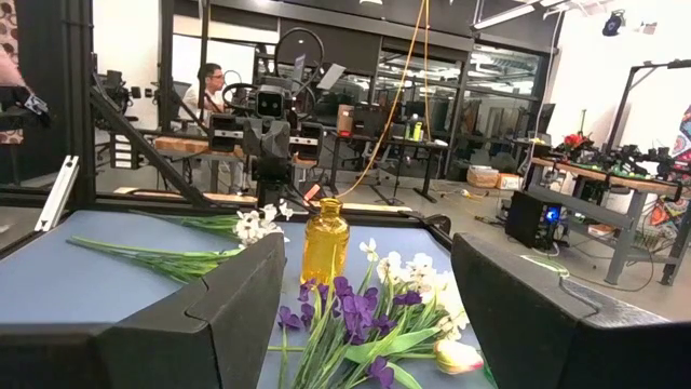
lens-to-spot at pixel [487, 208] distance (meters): 4.4
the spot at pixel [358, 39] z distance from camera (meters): 4.2
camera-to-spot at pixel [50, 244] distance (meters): 0.5
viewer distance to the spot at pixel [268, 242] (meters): 0.1
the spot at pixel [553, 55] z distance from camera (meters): 5.0
